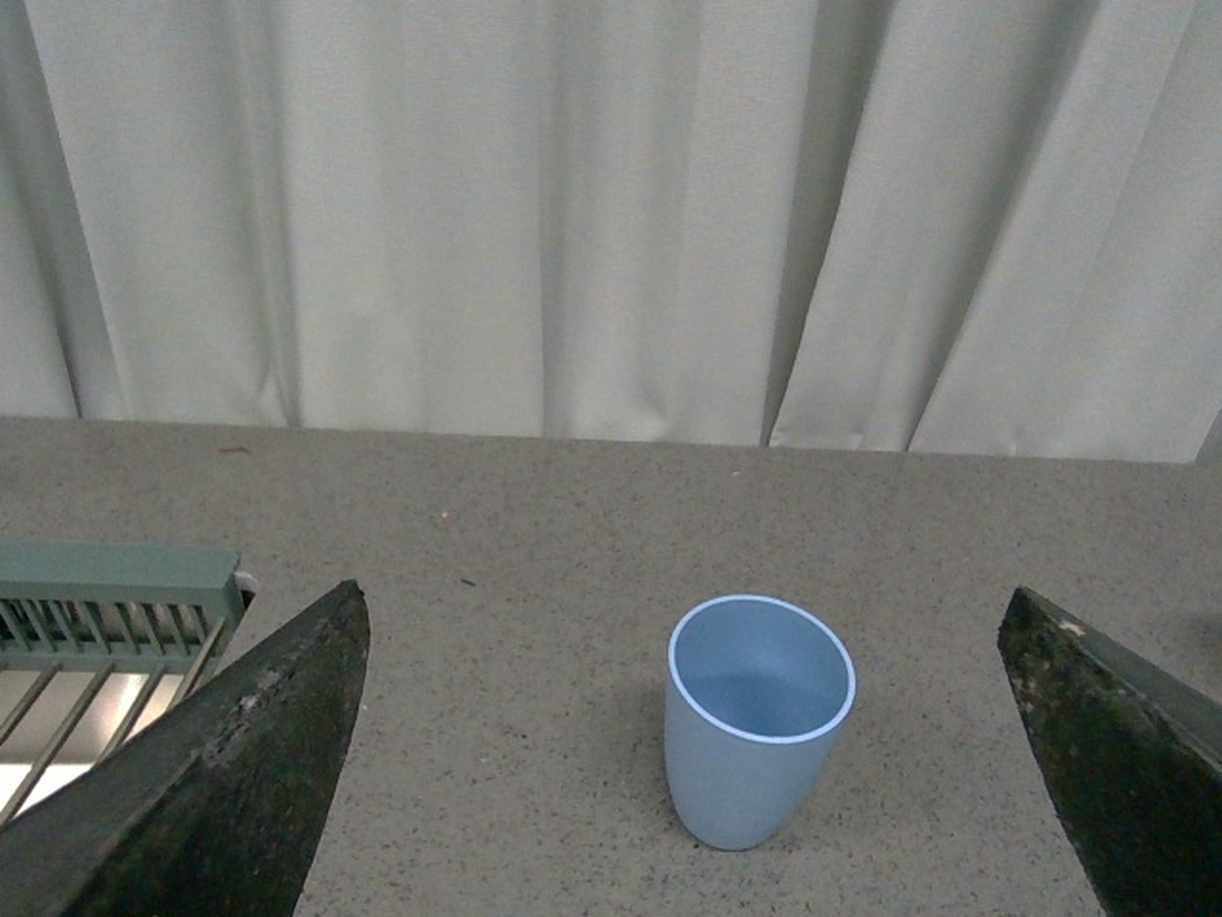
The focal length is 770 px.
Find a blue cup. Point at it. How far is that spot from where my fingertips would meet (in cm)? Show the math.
Where the fingertips would meet: pixel (677, 631), depth ≈ 10.2 cm
Blue cup: pixel (760, 692), depth ≈ 37.4 cm
Forward = object depth − fingertip depth = 37.4 − 10.2 = 27.2 cm
Right of the fingertips ≈ 6.5 cm
Down from the fingertips ≈ 8.8 cm
Straight-line distance = √(forward² + right² + down²) = √(27.2² + 6.5² + 8.8²) = 29.3 cm
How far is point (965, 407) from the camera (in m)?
0.645
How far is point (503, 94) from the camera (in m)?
0.509
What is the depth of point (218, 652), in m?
0.487
